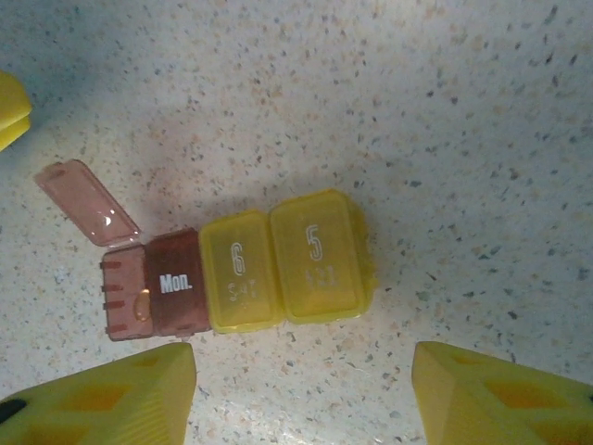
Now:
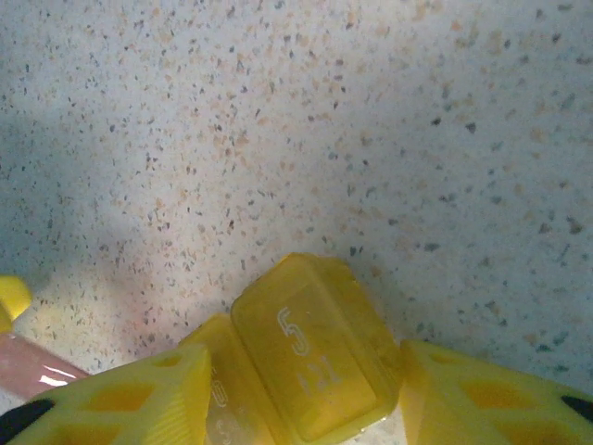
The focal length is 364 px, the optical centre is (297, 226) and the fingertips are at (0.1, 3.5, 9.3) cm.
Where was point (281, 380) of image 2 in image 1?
[291, 271]
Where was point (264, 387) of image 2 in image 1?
[276, 272]
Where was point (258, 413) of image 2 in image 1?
[265, 287]
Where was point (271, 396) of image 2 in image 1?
[280, 279]
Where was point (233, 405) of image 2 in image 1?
[247, 276]
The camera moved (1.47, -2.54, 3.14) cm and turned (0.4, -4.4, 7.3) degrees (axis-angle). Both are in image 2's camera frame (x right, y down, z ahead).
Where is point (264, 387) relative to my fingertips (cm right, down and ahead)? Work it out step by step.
In image 1: (276, 272)
Lens distortion: small
Without the rotation = (276, 272) rotated by (-0.4, 4.4, -7.3) degrees = (310, 275)
Parallax in y = 275 − 387 = -112 px
Pixels from centre = 275 − 226 = 49 px
Depth = (focal length × move down − pixels from centre × move ahead) ÷ parallax = (364 × (-2.54) − 49 × 3.14) ÷ (-112) = (-924.56 − 153.86) ÷ (-112) = -1078.42 ÷ (-112) = 9.6 cm
Right of the camera = (x − centre x) × depth ÷ focal length = (264 − 297) × 9.6 ÷ 364 = -0.9 cm
Down from the camera = (y − centre y) × depth ÷ focal length = (387 − 226) × 9.6 ÷ 364 = 4.2 cm
Offset = (right, down, depth) − fingertips = (-0.9, 4.2, 9.6) − (0.1, 3.5, 9.3) = (-1.0, 0.7, 0.3) cm
Would closing now pinch that exact spot? yes
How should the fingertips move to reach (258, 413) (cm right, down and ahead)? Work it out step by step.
In image 1: (265, 287)
Lens distortion: small
Without the rotation = (265, 287) rotated by (-0.4, 4.4, -7.3) degrees = (301, 291)
Parallax in y = 291 − 413 = -122 px
Pixels from centre = 291 − 226 = 65 px
Depth = (focal length × move down − pixels from centre × move ahead) ÷ parallax = (364 × (-2.54) − 65 × 3.14) ÷ (-122) = (-924.56 − 204.1) ÷ (-122) = -1128.66 ÷ (-122) = 9.3 cm
Right of the camera = (x − centre x) × depth ÷ focal length = (258 − 297) × 9.3 ÷ 364 = -1.0 cm
Down from the camera = (y − centre y) × depth ÷ focal length = (413 − 226) × 9.3 ÷ 364 = 4.8 cm
Offset = (right, down, depth) − fingertips = (-1.0, 4.8, 9.3) − (0.1, 3.5, 9.3) = (-1.1, 1.3, 0.0) cm
Would closing now pinch that exact spot? maybe
